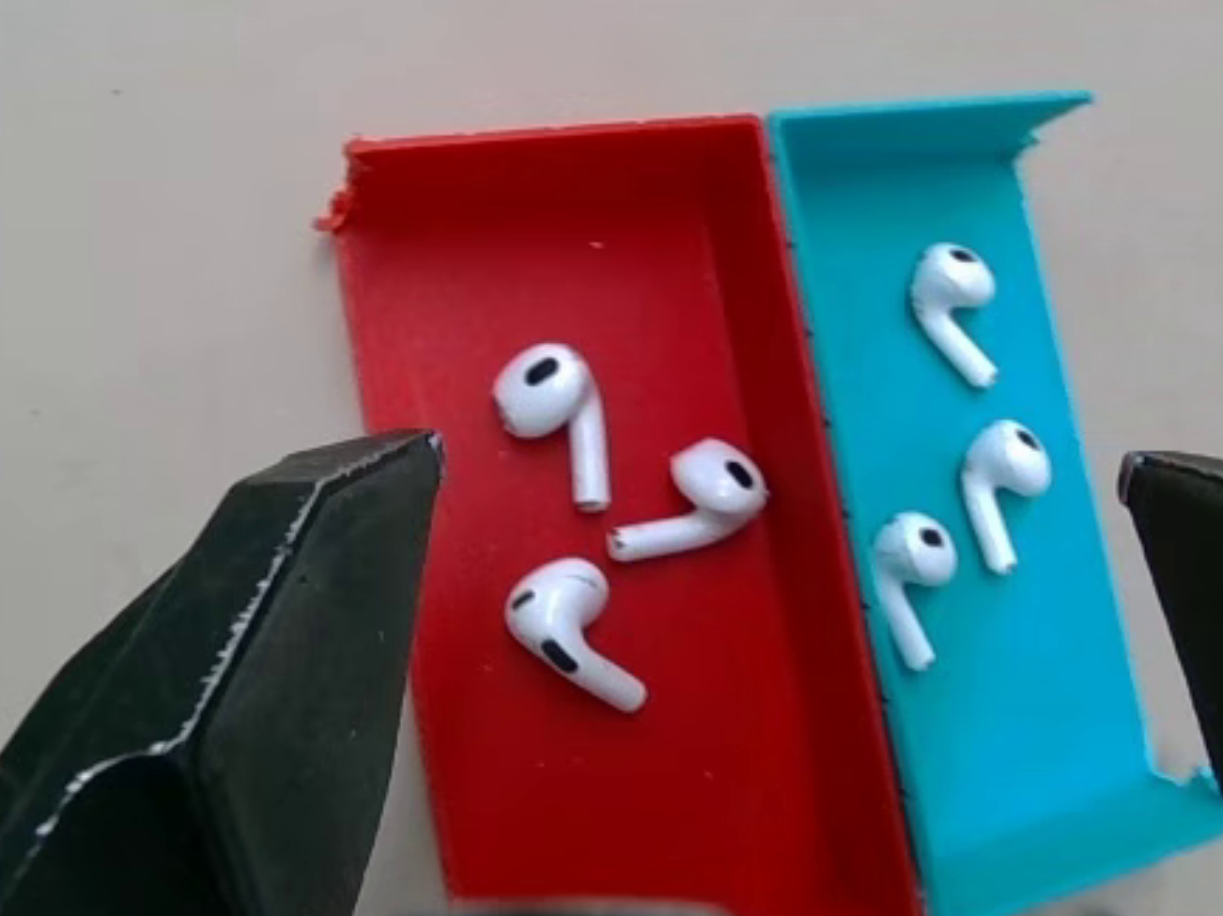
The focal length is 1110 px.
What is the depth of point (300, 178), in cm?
20.2
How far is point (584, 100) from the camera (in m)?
0.222
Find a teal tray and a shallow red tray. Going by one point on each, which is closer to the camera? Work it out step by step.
Teal tray: at (1038, 720), depth: about 22.6 cm
Shallow red tray: at (672, 801), depth: about 20.1 cm
Comparison: 20.1 < 22.6
Closer: shallow red tray
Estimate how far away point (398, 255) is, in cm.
20.2
